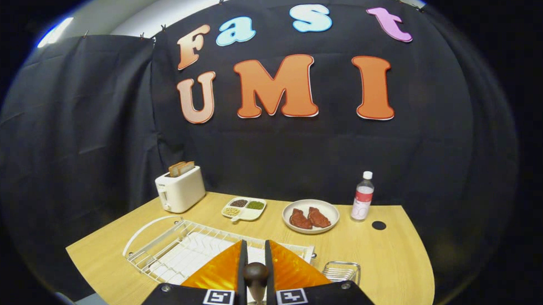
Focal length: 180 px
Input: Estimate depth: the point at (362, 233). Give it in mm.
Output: About 448 millimeters.
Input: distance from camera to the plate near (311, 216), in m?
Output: It's about 0.55 meters away.
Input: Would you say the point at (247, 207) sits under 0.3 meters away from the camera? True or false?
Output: false
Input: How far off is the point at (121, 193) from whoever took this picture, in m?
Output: 0.78 meters or so.
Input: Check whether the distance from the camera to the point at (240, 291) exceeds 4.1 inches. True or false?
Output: false
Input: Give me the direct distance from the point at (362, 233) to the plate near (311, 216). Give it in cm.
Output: approx 19 centimeters
